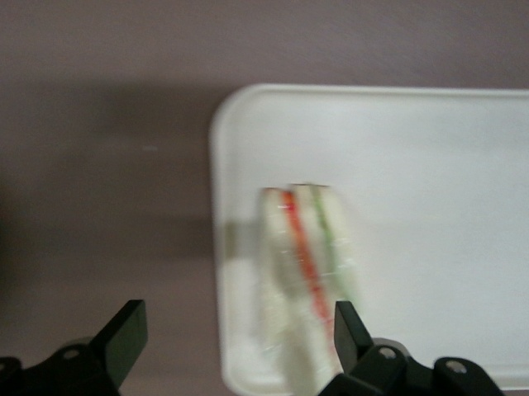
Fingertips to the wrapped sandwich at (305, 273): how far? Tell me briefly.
The wrapped sandwich at (305, 273) is located 2.9 inches from the end effector's fingertips.
